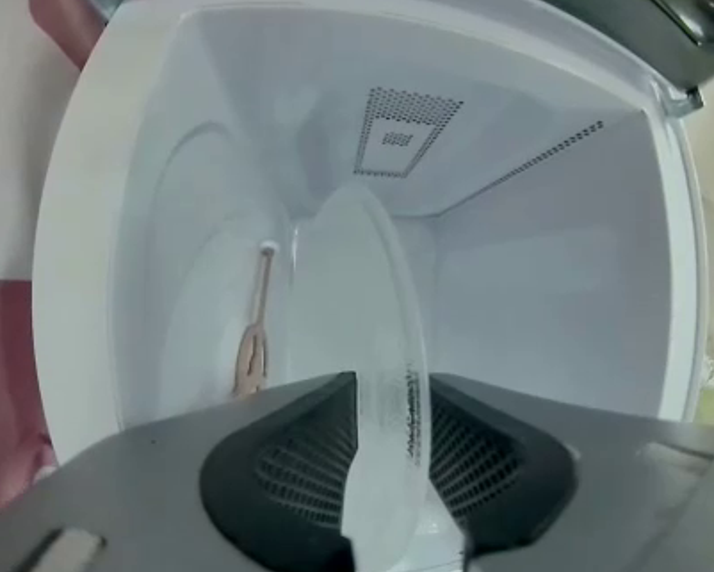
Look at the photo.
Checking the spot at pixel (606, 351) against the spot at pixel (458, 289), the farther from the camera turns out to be the spot at pixel (458, 289).
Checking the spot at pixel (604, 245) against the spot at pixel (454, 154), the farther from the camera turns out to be the spot at pixel (454, 154).
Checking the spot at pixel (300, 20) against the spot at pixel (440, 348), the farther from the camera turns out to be the spot at pixel (440, 348).
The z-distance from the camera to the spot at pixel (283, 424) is 7.3 centimetres.
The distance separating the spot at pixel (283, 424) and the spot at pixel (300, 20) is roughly 11.3 centimetres.
